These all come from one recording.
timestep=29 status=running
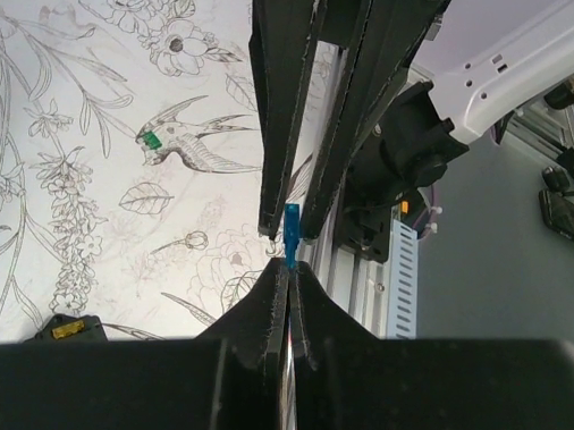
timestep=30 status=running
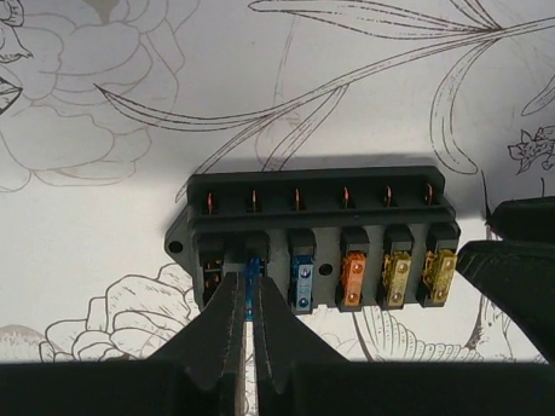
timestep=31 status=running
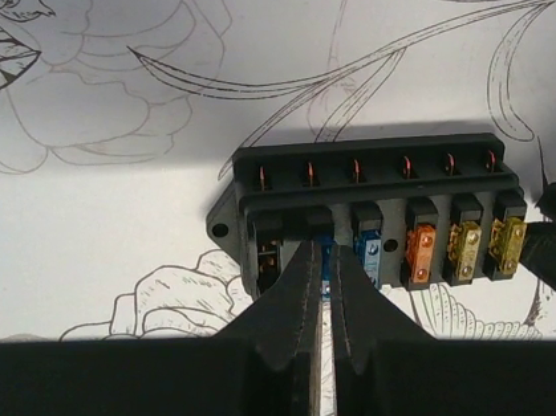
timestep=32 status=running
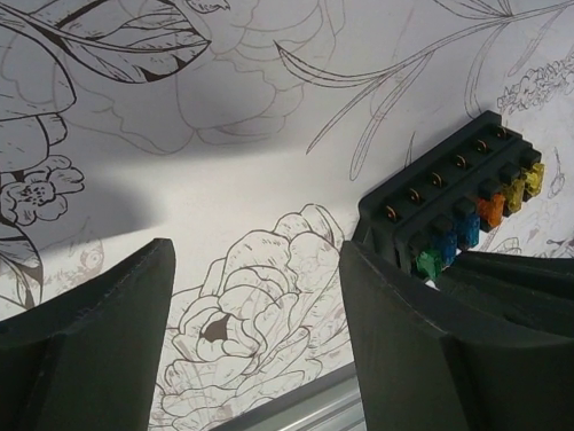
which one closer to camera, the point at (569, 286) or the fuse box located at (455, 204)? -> Looking at the point at (569, 286) and the fuse box located at (455, 204), the camera sits closer to the point at (569, 286).
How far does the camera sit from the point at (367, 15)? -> Relative to the camera, the point at (367, 15) sits at a depth of 0.167 m.
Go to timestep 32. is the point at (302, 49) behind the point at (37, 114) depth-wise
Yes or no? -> Yes.
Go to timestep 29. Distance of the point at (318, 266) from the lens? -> The point at (318, 266) sits 0.467 m from the camera.
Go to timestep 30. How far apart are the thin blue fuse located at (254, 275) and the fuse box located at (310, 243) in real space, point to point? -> The distance from the thin blue fuse located at (254, 275) to the fuse box located at (310, 243) is 0.022 m.
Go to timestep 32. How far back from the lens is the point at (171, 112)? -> In camera coordinates, the point at (171, 112) has a depth of 0.141 m.
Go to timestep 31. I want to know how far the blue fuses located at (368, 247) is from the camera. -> The distance from the camera to the blue fuses located at (368, 247) is 0.159 m.
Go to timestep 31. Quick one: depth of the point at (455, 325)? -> The depth of the point at (455, 325) is 0.223 m.
